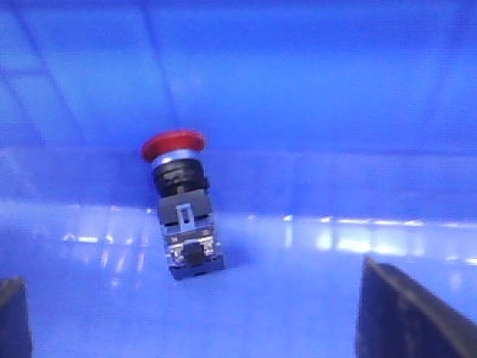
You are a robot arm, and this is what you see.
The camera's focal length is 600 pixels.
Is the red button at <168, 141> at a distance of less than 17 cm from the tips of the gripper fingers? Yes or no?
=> No
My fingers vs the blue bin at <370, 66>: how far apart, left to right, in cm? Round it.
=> Right 9 cm
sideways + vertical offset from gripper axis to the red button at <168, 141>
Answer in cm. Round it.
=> Left 1 cm / down 4 cm
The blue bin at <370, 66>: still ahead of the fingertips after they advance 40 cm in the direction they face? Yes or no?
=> No
